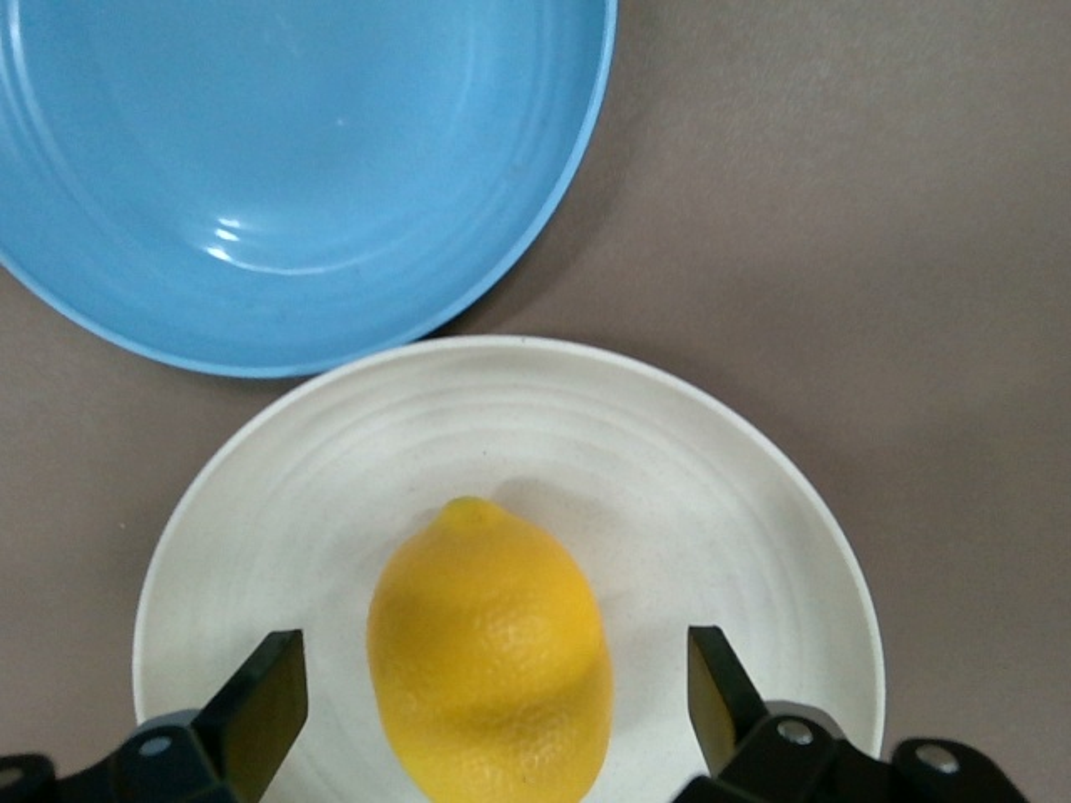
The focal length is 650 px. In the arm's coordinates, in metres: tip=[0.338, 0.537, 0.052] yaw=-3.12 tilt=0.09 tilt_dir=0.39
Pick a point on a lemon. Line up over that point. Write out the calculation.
Lemon: at (489, 654)
Going straight down, the gripper lands at: (497, 639)
Error right in the picture: about 0.000 m
Error up in the picture: about 0.002 m
Picture right, in the arm's axes = (cos(yaw), sin(yaw)) = (cos(-3.12), sin(-3.12)) = (-1.000, -0.022)
Picture up, in the arm's axes = (-sin(yaw), cos(yaw)) = (0.022, -1.000)
Move = error right * picture right + error up * picture up = 0.000 * (-1.000, -0.022) + 0.002 * (0.022, -1.000) = (0.000, -0.002) m
Goal = tip + move = (0.338, 0.537) + (0.000, -0.002) = (0.338, 0.535) m
Length of the move = sqrt(0.000^2 + (-0.002)^2) = 0.002 m
Lined up already (within 0.02 m)? 0.002 < 0.02, so yes
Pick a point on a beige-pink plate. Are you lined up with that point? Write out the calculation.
Beige-pink plate: at (720, 504)
Going straight down, the gripper lands at: (497, 639)
Error right in the picture: about 0.063 m
Error up in the picture: about 0.025 m
Picture right, in the arm's axes = (cos(yaw), sin(yaw)) = (cos(-3.12), sin(-3.12)) = (-1.000, -0.022)
Picture up, in the arm's axes = (-sin(yaw), cos(yaw)) = (0.022, -1.000)
Move = error right * picture right + error up * picture up = 0.063 * (-1.000, -0.022) + 0.025 * (0.022, -1.000) = (-0.062, -0.026) m
Goal = tip + move = (0.338, 0.537) + (-0.062, -0.026) = (0.276, 0.511) m
Length of the move = sqrt((-0.062)^2 + (-0.026)^2) = 0.067 m
Lined up (within 0.02 m)? 0.067 >= 0.02, so no
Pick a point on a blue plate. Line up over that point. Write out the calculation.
Blue plate: at (303, 168)
Going straight down, the gripper lands at: (497, 639)
Error right in the picture: about -0.062 m
Error up in the picture: about 0.126 m
Picture right, in the arm's axes = (cos(yaw), sin(yaw)) = (cos(-3.12), sin(-3.12)) = (-1.000, -0.022)
Picture up, in the arm's axes = (-sin(yaw), cos(yaw)) = (0.022, -1.000)
Move = error right * picture right + error up * picture up = -0.062 * (-1.000, -0.022) + 0.126 * (0.022, -1.000) = (0.065, -0.125) m
Goal = tip + move = (0.338, 0.537) + (0.065, -0.125) = (0.403, 0.412) m
Length of the move = sqrt(0.065^2 + (-0.125)^2) = 0.141 m
Lined up already (within 0.02 m)? 0.141 >= 0.02, so no
